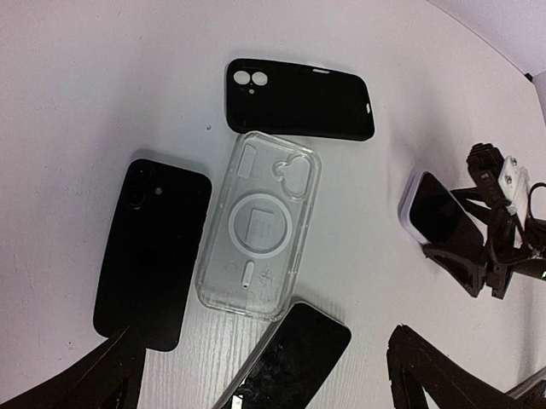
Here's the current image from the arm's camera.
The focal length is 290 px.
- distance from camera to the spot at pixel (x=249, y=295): 23.4 cm
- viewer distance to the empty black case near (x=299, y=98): 27.0 cm
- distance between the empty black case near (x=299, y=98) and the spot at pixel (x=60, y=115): 22.7 cm
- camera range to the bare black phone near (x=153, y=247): 21.4 cm
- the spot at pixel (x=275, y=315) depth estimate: 23.6 cm
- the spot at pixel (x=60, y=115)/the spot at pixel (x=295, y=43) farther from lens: The spot at pixel (x=295, y=43)
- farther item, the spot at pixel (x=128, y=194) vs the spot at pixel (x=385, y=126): The spot at pixel (x=385, y=126)
